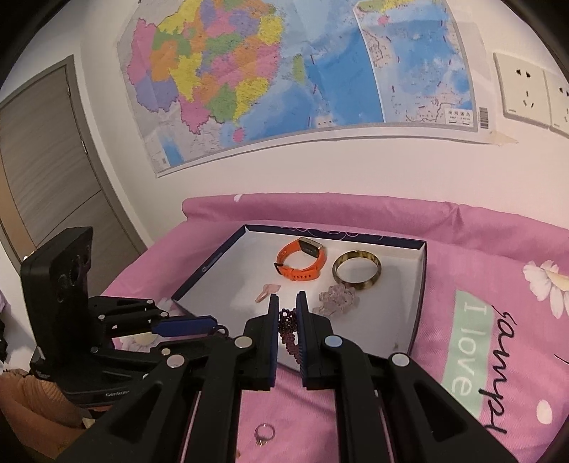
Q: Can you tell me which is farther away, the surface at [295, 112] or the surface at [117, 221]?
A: The surface at [117, 221]
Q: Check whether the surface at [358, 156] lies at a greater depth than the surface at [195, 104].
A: No
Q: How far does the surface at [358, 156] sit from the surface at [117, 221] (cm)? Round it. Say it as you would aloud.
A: One hundred forty-seven centimetres
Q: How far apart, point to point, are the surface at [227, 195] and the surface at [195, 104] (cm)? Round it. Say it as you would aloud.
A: Twenty-four centimetres
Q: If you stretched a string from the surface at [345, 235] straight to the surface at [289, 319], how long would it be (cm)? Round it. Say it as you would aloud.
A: Nineteen centimetres
